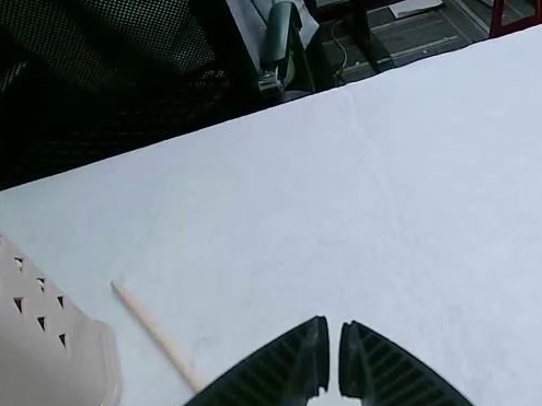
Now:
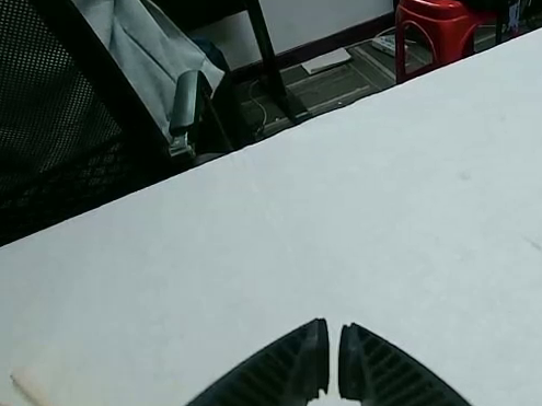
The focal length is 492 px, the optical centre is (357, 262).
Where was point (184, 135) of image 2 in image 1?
[275, 69]
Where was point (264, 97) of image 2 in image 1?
[347, 39]
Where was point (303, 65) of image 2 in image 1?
[391, 7]
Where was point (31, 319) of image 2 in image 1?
[130, 232]
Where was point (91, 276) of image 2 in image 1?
[189, 198]
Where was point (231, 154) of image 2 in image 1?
[333, 90]
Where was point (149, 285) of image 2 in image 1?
[245, 213]
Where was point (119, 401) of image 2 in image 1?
[213, 322]
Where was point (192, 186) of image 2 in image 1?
[291, 119]
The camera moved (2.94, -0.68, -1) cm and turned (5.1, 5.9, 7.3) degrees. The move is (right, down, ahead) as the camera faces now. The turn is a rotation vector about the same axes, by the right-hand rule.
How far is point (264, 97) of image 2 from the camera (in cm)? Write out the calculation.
Match in image 1: (347, 39)
Lens distortion: small
With the camera's turn undone = (347, 39) rotated by (-5.1, -5.9, -7.3) degrees = (272, 94)
Disparity in x = 272 - 264 = 8 px, too small to triangulate
Depth by eye ~ 174.5 cm
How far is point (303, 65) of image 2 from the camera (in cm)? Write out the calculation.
Match in image 1: (391, 7)
Lens distortion: small
With the camera's turn undone = (391, 7) rotated by (-5.1, -5.9, -7.3) degrees = (311, 61)
Disparity in x = 311 - 303 = 8 px, too small to triangulate
Depth by eye ~ 184.6 cm
